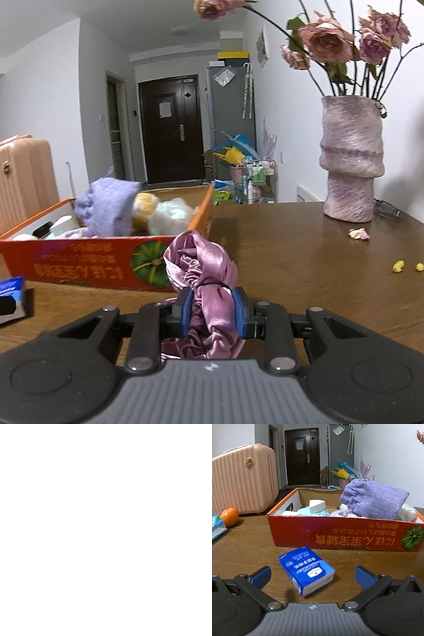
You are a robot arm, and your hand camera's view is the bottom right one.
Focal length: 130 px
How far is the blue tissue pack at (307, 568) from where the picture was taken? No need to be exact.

172 mm

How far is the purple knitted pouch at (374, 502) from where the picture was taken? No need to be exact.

232 mm

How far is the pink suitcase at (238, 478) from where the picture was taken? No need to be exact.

334 mm

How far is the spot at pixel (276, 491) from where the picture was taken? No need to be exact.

467 mm

